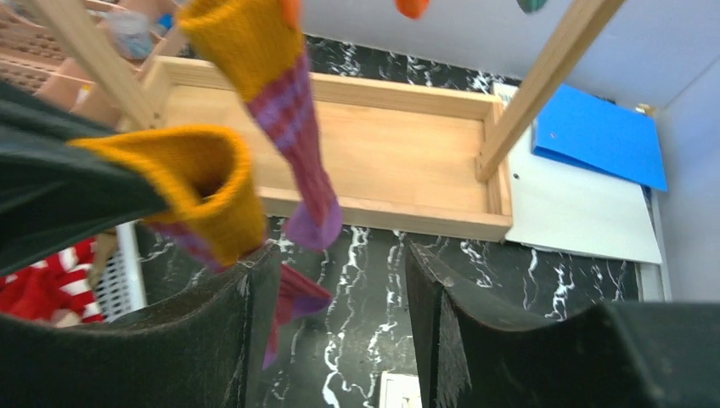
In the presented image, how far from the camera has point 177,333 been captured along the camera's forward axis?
63mm

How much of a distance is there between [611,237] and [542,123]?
20.4cm

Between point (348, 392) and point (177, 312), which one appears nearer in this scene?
point (177, 312)

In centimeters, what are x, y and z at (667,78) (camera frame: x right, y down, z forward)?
(52.5, -22.1, 62.2)

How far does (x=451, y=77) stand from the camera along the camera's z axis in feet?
2.24

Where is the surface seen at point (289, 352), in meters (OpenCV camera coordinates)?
(-0.087, 0.176, 0.447)

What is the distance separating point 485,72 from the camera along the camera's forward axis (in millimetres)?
692

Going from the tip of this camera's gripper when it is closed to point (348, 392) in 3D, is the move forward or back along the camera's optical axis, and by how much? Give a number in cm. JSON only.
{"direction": "forward", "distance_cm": 28.0}

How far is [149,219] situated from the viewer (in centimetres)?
14.2

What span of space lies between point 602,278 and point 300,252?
1.393 ft

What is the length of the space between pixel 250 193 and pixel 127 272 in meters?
0.33

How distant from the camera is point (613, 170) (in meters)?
0.58

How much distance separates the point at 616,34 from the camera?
585 millimetres

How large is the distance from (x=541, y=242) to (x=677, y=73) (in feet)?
1.31

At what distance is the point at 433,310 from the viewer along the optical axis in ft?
0.30

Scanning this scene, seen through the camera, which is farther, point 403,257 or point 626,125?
point 626,125

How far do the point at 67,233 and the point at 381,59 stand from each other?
0.65m

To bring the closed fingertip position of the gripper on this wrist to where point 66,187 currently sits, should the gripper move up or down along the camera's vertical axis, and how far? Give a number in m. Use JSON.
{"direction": "up", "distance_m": 0.024}

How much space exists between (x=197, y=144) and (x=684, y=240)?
2.216 ft

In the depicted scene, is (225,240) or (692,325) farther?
(225,240)

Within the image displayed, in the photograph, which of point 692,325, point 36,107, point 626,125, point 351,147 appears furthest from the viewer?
point 626,125

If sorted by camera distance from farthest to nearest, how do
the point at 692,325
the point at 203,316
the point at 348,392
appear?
the point at 348,392 > the point at 203,316 > the point at 692,325

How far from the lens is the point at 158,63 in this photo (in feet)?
1.92

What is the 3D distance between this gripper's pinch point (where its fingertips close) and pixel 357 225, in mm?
379

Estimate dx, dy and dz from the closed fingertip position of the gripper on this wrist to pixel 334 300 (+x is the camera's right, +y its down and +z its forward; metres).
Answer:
(-0.027, 0.103, 0.329)

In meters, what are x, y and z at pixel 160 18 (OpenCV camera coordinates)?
(-0.367, -0.347, 0.668)

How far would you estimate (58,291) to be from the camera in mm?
400
